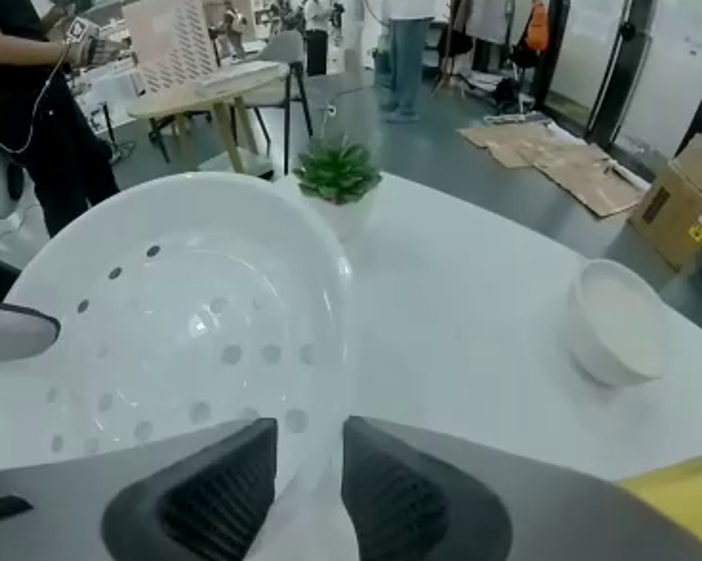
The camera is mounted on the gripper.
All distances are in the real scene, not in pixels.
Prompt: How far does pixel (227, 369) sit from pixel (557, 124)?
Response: About 3.47 m.

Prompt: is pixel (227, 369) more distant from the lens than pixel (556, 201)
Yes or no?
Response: No.

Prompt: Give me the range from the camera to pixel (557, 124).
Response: Roughly 2.38 m.

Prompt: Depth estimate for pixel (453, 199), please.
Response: Pixel (453, 199) sits about 0.31 m away.

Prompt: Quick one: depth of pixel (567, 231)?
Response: Pixel (567, 231) sits about 1.46 m away.

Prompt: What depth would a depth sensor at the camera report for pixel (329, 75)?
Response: Around 3.21 m.

